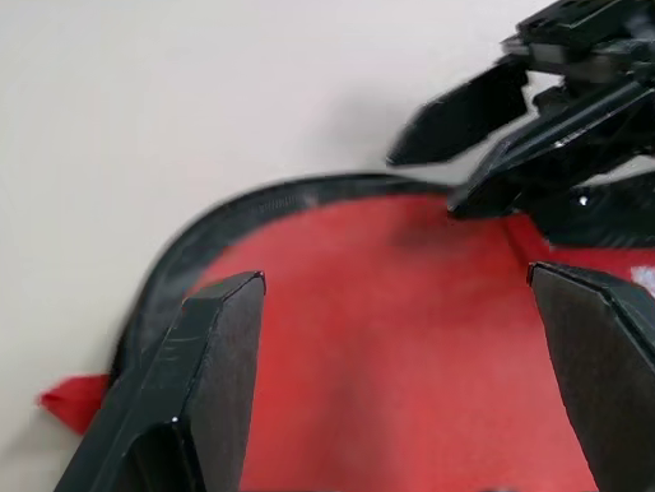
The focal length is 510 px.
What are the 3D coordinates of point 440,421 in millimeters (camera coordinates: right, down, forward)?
(33, 51, 146)

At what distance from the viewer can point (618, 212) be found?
20.1 cm

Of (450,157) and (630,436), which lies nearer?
(630,436)

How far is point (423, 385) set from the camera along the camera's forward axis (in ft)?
0.508

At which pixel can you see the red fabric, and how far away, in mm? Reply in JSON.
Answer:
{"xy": [384, 366], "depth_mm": 160}

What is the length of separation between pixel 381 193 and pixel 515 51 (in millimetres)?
79

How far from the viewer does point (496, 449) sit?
13.9 centimetres

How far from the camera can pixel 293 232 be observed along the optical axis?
0.204 m

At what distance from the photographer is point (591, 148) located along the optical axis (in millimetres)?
151

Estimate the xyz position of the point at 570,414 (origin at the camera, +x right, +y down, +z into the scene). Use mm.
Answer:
(43, 30, 88)

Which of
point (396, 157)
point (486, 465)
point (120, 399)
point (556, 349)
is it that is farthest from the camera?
point (396, 157)

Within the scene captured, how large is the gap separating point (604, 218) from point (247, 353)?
0.558 feet

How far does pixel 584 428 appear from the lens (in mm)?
82

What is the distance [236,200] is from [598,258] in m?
0.146

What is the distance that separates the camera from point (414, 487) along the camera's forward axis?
0.437 feet

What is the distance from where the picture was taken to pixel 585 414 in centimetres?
8.2

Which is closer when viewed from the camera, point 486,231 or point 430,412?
point 430,412
